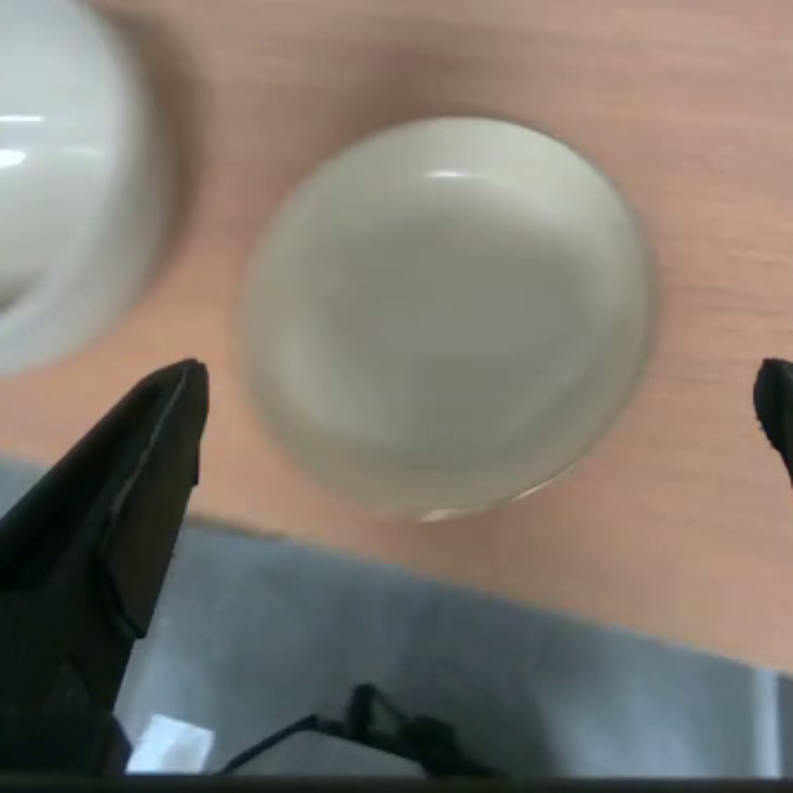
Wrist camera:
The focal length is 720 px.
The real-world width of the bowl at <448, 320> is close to 0.155 metres.
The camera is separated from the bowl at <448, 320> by 0.275 metres.
